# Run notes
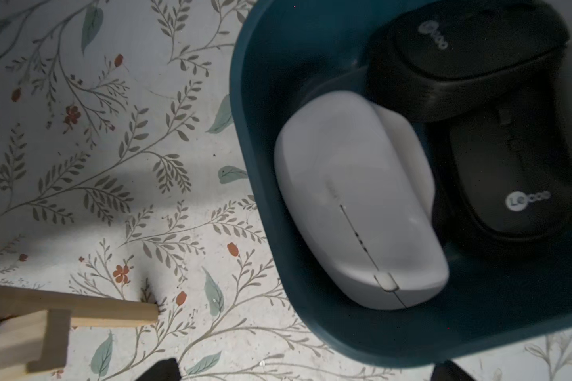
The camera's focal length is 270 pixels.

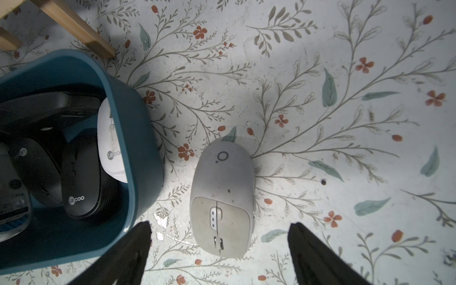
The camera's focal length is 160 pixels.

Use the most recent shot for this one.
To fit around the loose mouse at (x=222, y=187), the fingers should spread 6.0 centimetres.
